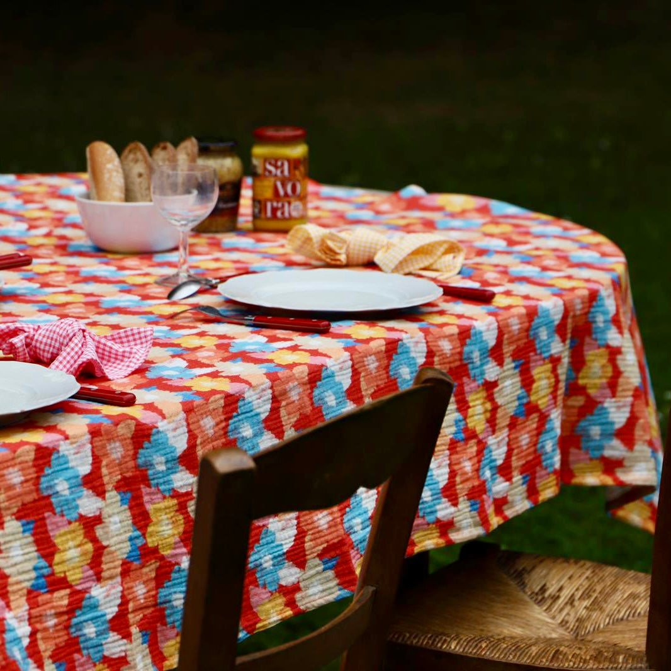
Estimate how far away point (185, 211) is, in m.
2.782
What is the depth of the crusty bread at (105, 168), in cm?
295.7
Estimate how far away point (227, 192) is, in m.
3.074
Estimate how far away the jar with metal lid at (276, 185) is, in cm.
307.4
